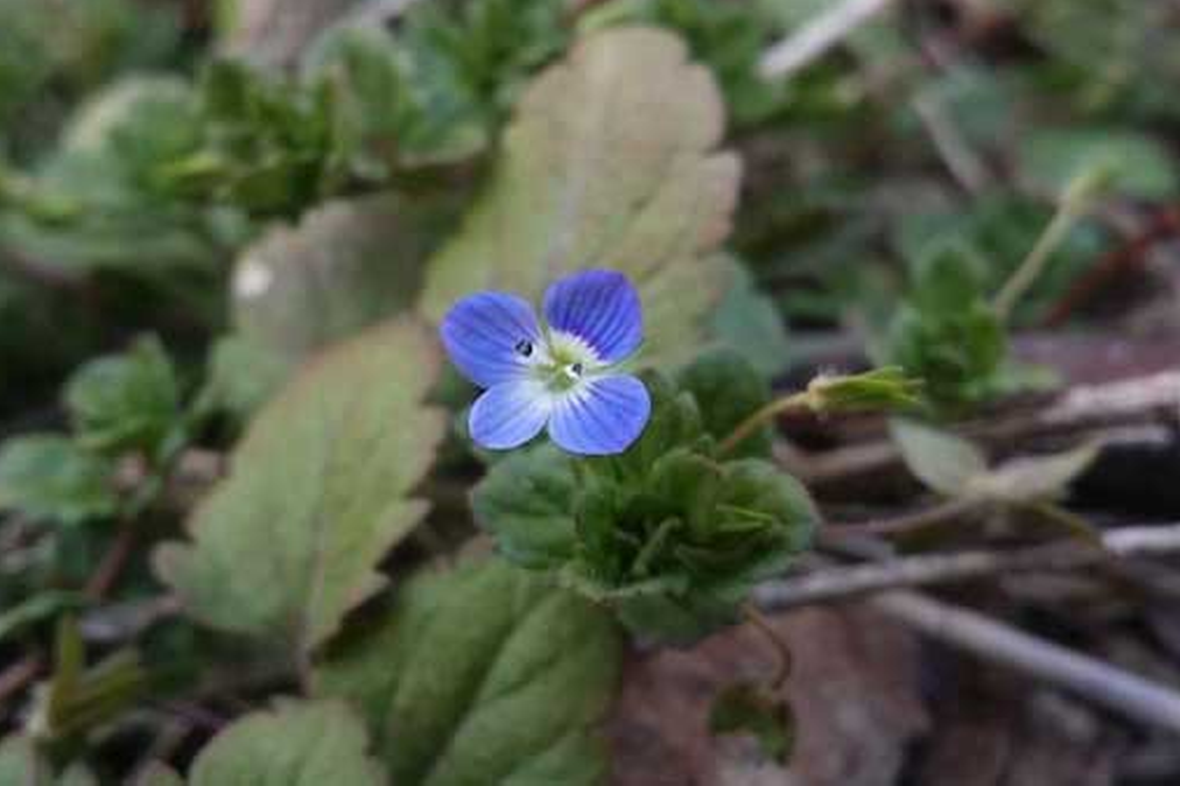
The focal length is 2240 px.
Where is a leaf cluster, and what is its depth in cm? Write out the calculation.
Pixel: (658, 509)
Endpoints: (495, 539), (798, 483)
Apparent span = √((798 - 495)² + (539 - 483)²) = 308 px
True span ≈ 1.5 cm
Distance from the camera = focal length · true span / apparent span = 2240 · 1.5 / 308 = 10.9 cm
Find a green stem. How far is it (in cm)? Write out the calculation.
Pixel: (1052, 236)
Endpoints: (999, 316), (1101, 166)
Apparent span = √((1101 - 999)² + (316 - 166)²) = 181 px
True span ≈ 1.1 cm
Distance from the camera = focal length · true span / apparent span = 2240 · 1.1 / 181 = 13.6 cm
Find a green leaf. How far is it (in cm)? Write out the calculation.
Pixel: (607, 190)
Endpoints: (439, 318), (705, 71)
Apparent span = √((705 - 439)² + (318 - 71)²) = 363 px
True span ≈ 2.1 cm
Distance from the camera = focal length · true span / apparent span = 2240 · 2.1 / 363 = 13.0 cm
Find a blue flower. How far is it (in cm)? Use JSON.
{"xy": [553, 365], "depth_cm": 10.9}
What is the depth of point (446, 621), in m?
0.116
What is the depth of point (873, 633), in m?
0.132
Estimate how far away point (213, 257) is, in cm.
15.3
